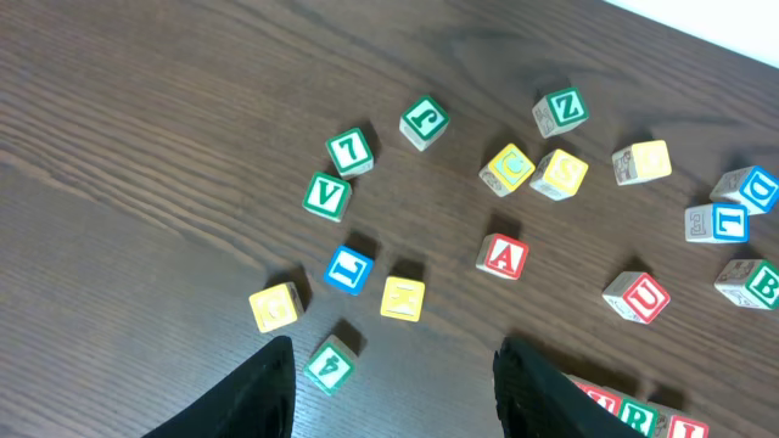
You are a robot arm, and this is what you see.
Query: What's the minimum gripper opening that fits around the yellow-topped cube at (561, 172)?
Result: 0.035 m.
